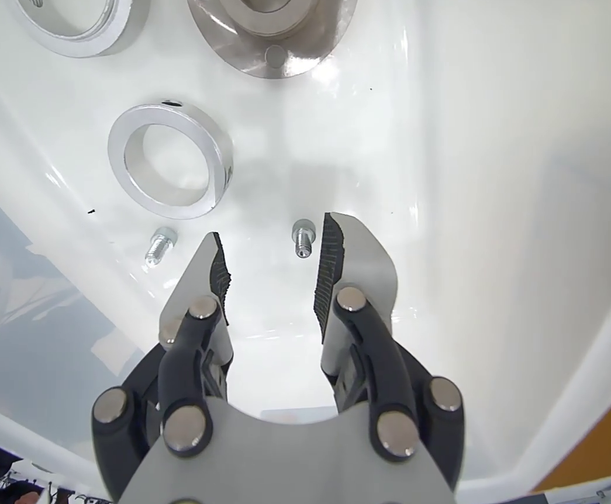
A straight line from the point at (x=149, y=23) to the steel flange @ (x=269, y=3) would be 47 millimetres long.
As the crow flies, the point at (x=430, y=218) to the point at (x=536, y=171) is 52 millimetres.
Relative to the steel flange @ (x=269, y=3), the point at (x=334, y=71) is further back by 22 millimetres.
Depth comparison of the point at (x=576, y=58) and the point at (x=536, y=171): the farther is the point at (x=536, y=171).
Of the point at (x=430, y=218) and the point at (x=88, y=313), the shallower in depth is the point at (x=430, y=218).
